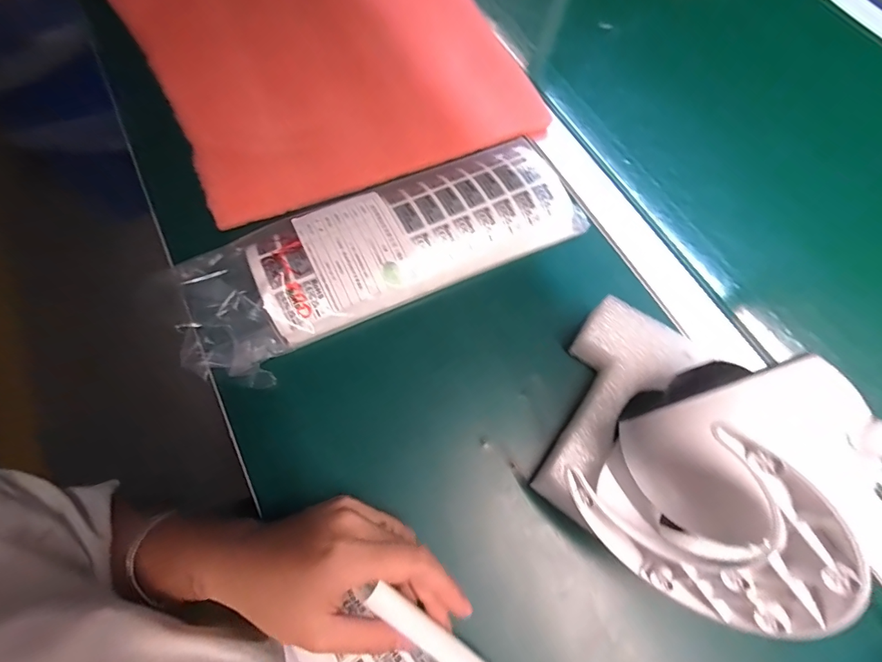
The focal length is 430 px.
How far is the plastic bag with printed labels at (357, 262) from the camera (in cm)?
35.8
